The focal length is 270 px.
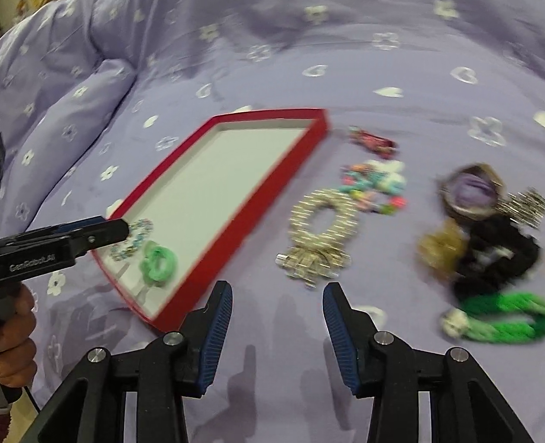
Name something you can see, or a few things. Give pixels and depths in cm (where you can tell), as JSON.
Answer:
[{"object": "silver bracelet", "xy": [323, 234]}, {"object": "bright green band", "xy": [507, 318]}, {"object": "bedspread", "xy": [312, 53], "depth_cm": 41.1}]

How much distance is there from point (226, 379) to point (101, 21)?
3.259 ft

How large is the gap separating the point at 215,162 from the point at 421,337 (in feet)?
1.042

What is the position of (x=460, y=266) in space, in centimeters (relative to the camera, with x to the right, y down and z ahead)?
(12.0, 2.9, 13.7)

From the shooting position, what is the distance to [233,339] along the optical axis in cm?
17.4

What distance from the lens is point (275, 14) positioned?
1.317 feet

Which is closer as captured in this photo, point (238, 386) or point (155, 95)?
point (238, 386)

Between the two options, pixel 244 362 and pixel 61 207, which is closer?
pixel 244 362

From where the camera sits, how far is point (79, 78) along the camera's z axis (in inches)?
26.02

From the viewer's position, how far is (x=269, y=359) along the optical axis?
0.512ft

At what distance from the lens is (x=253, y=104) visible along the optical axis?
0.418 metres

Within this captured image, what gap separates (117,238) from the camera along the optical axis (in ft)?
0.613

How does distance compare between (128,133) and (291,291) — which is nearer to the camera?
(291,291)

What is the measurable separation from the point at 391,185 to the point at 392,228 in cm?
4.5

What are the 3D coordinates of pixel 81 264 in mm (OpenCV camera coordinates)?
(-269, 61, 300)

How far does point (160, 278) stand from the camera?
9.09 inches

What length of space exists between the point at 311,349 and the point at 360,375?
0.312 ft

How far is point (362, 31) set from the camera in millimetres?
364
